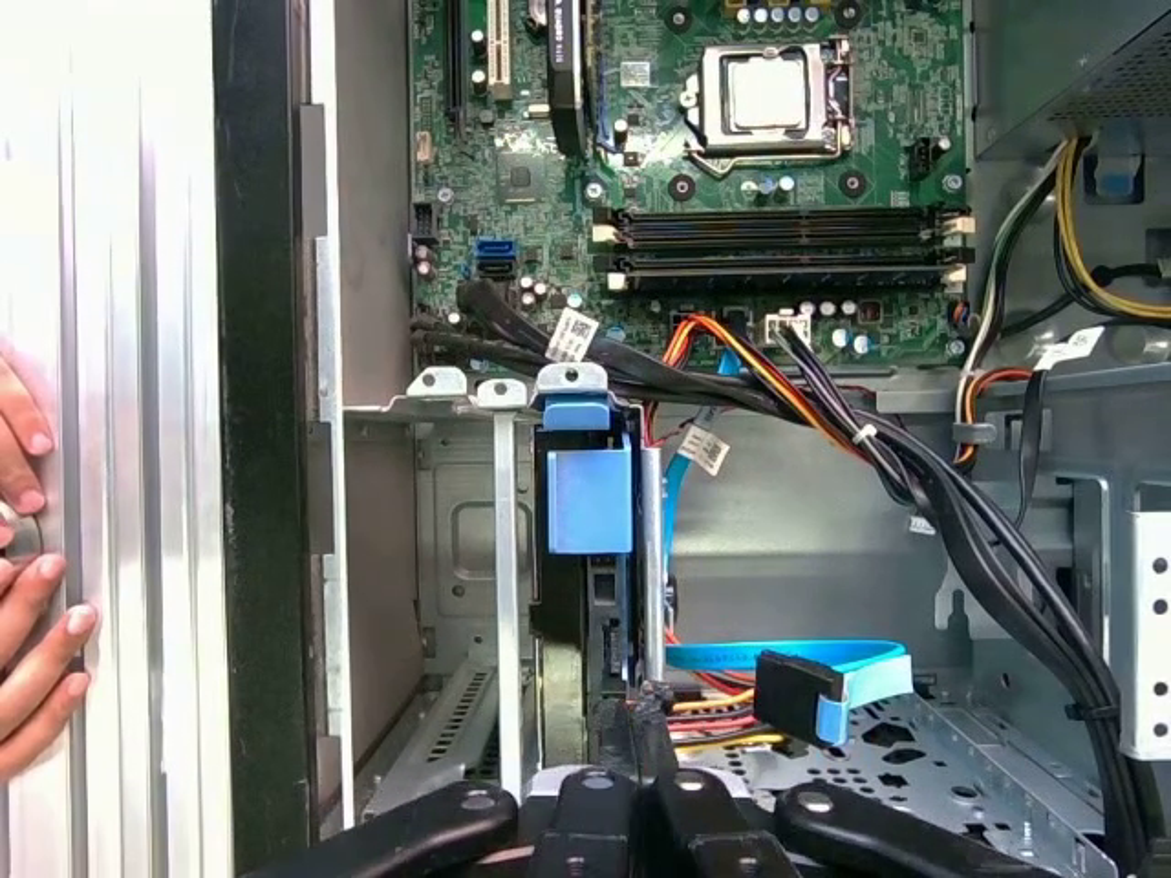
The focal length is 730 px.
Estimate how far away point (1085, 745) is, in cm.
24.6
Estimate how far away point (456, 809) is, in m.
0.105
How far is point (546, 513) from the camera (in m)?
0.185
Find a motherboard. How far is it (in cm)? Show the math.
Location: (641, 163)
Edge pixels: (414, 183), (965, 183)
Size in the image = 965 - 414 = 551 px
Real size ~ 24.3 cm
Depth = focal length * real size / size in the image = 730 * 24.3 / 551 = 32.2 cm
